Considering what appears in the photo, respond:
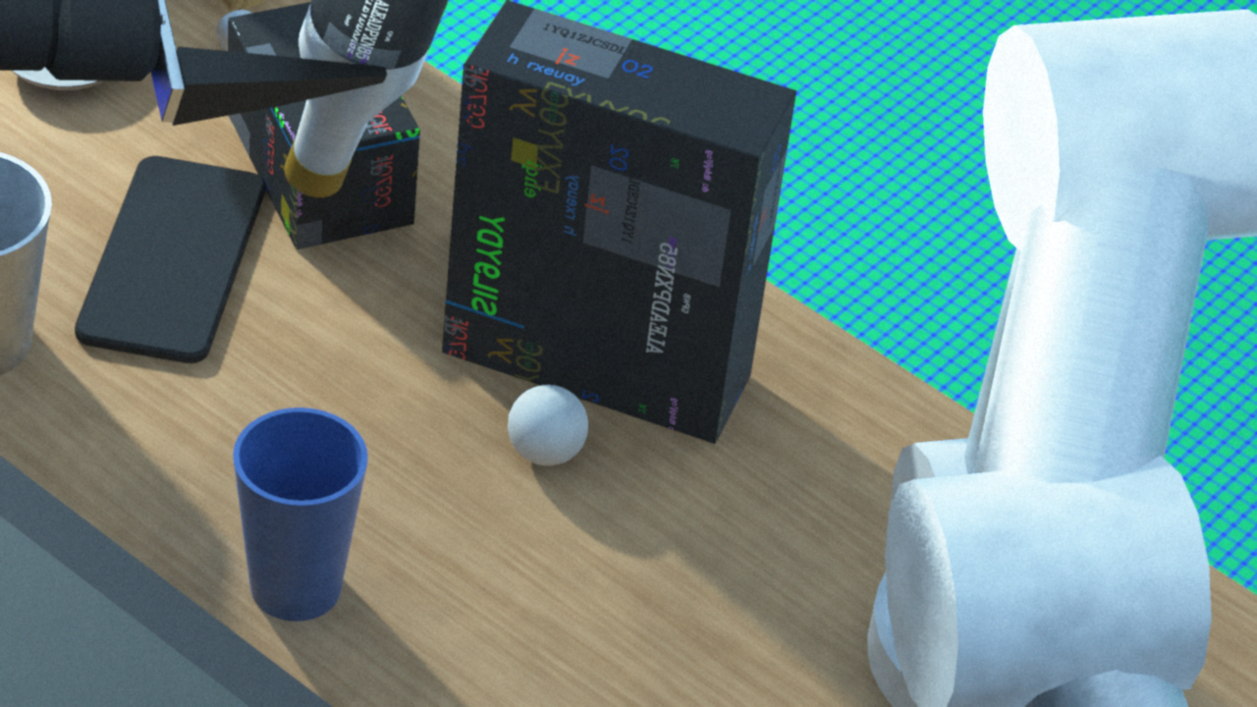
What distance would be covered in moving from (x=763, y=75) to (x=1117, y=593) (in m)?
1.689

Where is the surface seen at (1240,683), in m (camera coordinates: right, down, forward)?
(0.315, 0.170, 1.834)

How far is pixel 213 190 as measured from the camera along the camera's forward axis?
6.615 feet

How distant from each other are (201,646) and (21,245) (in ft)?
2.117

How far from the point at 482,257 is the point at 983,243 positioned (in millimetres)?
1133

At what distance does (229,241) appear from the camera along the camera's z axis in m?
1.988

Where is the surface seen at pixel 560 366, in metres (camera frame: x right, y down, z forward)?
(-0.037, 0.007, 1.925)

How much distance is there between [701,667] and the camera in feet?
5.936

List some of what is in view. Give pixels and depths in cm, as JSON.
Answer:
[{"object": "bottle", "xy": [349, 112], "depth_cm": 170.1}, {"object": "phone", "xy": [171, 259], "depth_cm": 197.4}]

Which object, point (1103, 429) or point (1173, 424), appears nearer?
point (1103, 429)

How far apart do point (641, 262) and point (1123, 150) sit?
1.317ft

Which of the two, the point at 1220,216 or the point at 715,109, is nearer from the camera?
the point at 1220,216

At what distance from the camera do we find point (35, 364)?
1918 millimetres

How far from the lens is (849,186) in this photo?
2996mm

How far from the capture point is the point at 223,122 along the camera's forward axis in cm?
207.1

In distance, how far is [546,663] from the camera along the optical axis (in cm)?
180.2

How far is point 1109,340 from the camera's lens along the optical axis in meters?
1.482

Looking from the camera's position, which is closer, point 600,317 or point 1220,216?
point 1220,216
